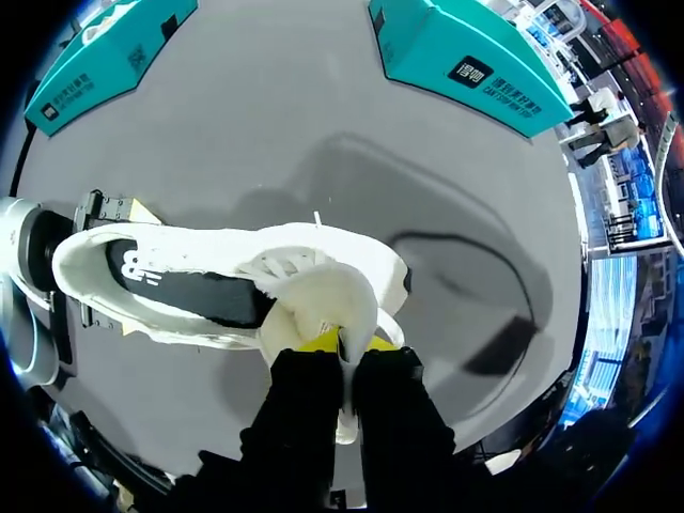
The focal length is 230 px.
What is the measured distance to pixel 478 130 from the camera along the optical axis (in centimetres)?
29.2

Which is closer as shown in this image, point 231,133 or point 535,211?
point 231,133

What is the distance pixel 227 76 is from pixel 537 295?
604 mm

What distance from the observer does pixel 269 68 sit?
0.724ft

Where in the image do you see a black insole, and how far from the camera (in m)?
[192, 282], 0.158 m

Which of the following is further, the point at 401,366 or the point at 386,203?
the point at 386,203

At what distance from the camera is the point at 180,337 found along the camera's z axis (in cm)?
15.0

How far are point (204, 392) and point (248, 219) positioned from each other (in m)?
0.197

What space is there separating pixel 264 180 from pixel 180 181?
3.88 inches

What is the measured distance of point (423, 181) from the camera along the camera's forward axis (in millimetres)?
254

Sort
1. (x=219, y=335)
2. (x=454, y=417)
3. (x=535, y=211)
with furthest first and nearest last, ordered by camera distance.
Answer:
1. (x=535, y=211)
2. (x=454, y=417)
3. (x=219, y=335)

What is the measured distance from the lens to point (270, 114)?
0.712ft

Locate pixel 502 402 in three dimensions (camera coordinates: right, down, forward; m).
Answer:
(0.286, 0.287, 0.265)

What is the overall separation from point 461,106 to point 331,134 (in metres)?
0.241

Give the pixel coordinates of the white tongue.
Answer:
(321, 298)

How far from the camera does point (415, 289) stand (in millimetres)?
238

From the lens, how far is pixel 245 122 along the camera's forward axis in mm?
209

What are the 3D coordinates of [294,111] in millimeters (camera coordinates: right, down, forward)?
(-60, -155, 224)

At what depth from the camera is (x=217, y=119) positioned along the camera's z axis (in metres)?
0.201
